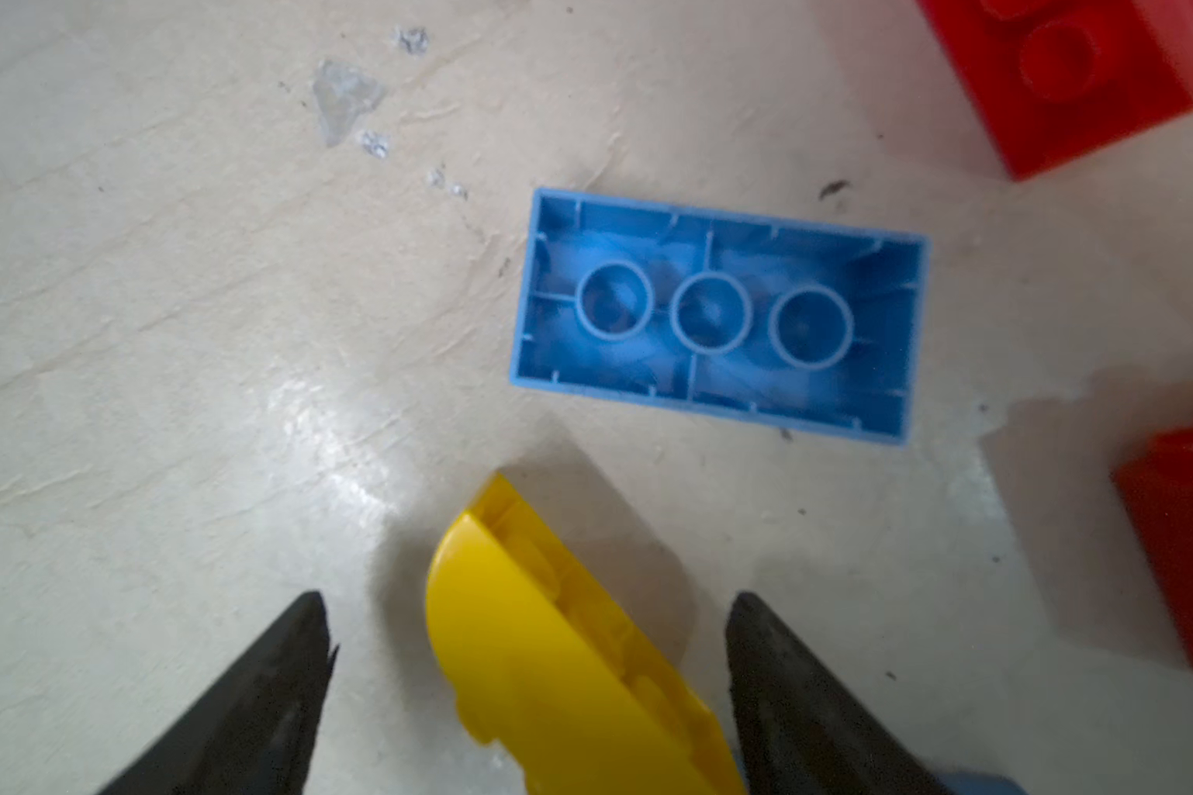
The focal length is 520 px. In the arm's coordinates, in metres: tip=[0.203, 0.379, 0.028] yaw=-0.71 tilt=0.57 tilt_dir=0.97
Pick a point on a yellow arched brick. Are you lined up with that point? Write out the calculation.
Yellow arched brick: at (558, 670)
Spot straight below the gripper: (531, 640)
Offset right in the image ≈ 0.005 m
Offset up in the image ≈ 0.002 m
Image right, in the arm's axes = (cos(yaw), sin(yaw)) = (cos(-0.71), sin(-0.71)) = (0.758, -0.652)
Image up, in the arm's axes = (-sin(yaw), cos(yaw)) = (0.652, 0.758)
Move = offset right * image right + offset up * image up = 0.005 * (0.758, -0.652) + 0.002 * (0.652, 0.758) = (0.005, -0.002) m
Target = tip + move = (0.203, 0.379) + (0.005, -0.002) = (0.208, 0.377) m
Distance to move = sqrt(0.005^2 + (-0.002)^2) = 0.005 m
Lined up (within 0.02 m)? 0.005 < 0.02, so yes
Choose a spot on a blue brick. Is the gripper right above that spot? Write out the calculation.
Blue brick: at (720, 315)
Spot straight below the gripper: (531, 640)
Offset right in the image ≈ 0.034 m
Offset up in the image ≈ 0.056 m
Image right, in the arm's axes = (cos(yaw), sin(yaw)) = (cos(-0.71), sin(-0.71)) = (0.758, -0.652)
Image up, in the arm's axes = (-sin(yaw), cos(yaw)) = (0.652, 0.758)
Move = offset right * image right + offset up * image up = 0.034 * (0.758, -0.652) + 0.056 * (0.652, 0.758) = (0.062, 0.020) m
Target = tip + move = (0.203, 0.379) + (0.062, 0.020) = (0.265, 0.399) m
Distance to move = sqrt(0.062^2 + 0.020^2) = 0.065 m
Lined up (within 0.02 m)? 0.065 >= 0.02, so no
